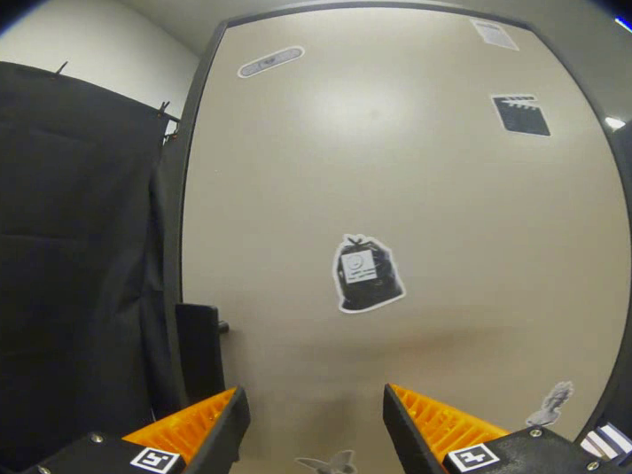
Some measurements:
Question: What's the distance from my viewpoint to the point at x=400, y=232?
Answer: roughly 16.4 cm

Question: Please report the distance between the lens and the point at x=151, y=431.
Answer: roughly 7.4 cm

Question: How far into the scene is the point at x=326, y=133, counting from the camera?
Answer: roughly 18.2 cm

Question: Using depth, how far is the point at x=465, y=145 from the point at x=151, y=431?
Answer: roughly 24.3 cm

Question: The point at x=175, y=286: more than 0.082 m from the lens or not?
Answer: yes

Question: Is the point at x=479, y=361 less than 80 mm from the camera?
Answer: no

